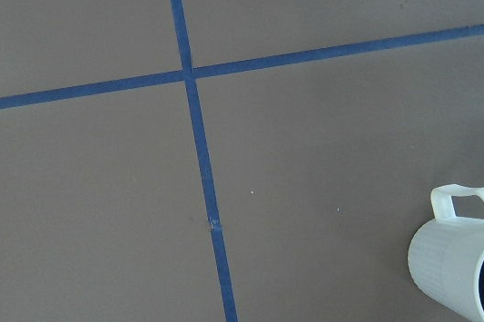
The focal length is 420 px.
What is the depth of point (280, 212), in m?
0.374
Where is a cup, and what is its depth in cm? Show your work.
Pixel: (459, 255)
Opposite edges: (459, 185), (459, 313)
Apparent size = 313 − 185 = 128 px
Physical size ≈ 10.3 cm
Depth = focal length × physical size ÷ apparent size = 420 × 10.3 ÷ 128 = 33.8 cm
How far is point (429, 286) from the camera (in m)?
0.350
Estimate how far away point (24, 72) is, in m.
0.363
